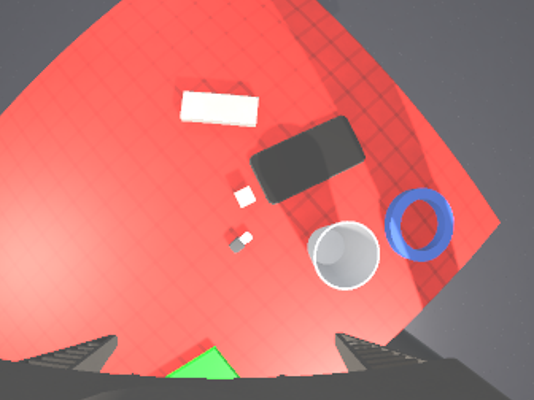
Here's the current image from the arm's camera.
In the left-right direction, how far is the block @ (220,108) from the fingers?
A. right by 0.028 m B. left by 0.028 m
B. left by 0.028 m
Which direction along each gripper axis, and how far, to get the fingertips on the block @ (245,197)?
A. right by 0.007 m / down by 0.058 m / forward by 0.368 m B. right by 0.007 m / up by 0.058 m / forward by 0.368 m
B. right by 0.007 m / up by 0.058 m / forward by 0.368 m
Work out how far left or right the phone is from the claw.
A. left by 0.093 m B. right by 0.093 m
B. right by 0.093 m
